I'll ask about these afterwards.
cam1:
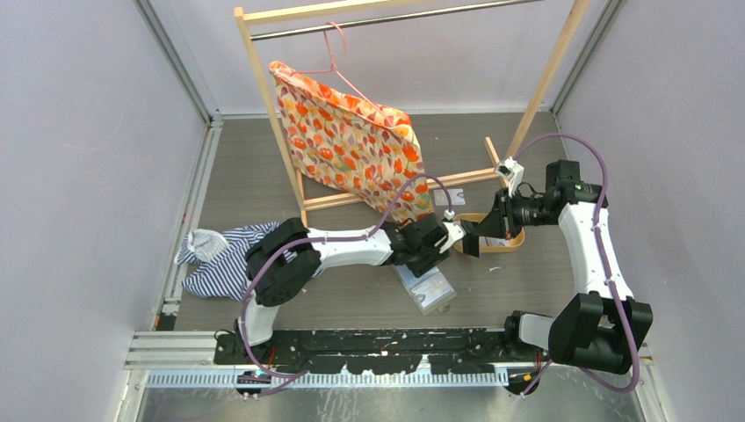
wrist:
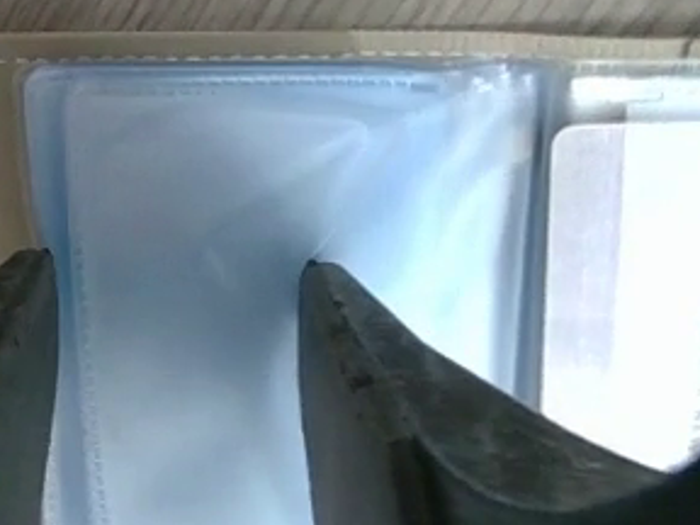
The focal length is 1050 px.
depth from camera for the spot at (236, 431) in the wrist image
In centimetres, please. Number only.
15.7
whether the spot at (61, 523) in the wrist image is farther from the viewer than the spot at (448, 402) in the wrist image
yes
